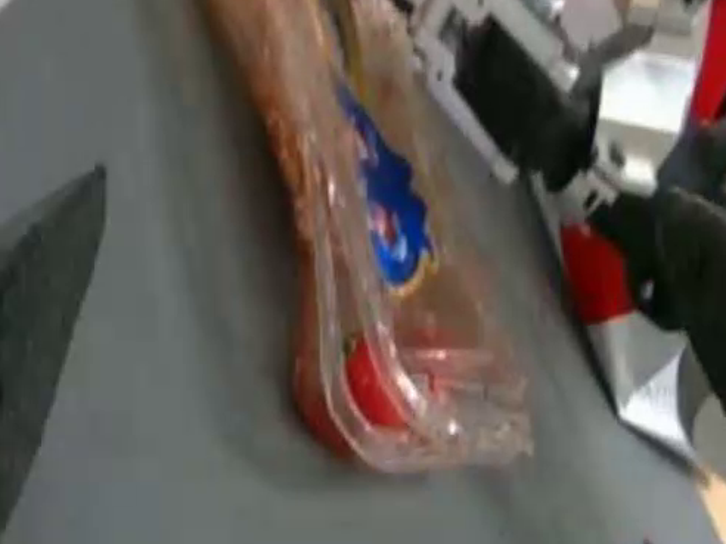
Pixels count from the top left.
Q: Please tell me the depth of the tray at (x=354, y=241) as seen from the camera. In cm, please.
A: 20.7 cm
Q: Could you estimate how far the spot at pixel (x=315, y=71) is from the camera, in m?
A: 0.227 m
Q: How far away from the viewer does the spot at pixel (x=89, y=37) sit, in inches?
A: 8.5 in
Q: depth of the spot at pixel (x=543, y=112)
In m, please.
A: 0.253 m
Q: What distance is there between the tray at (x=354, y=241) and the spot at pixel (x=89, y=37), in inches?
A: 3.8 in
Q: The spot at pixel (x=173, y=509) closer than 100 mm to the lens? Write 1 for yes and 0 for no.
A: 0
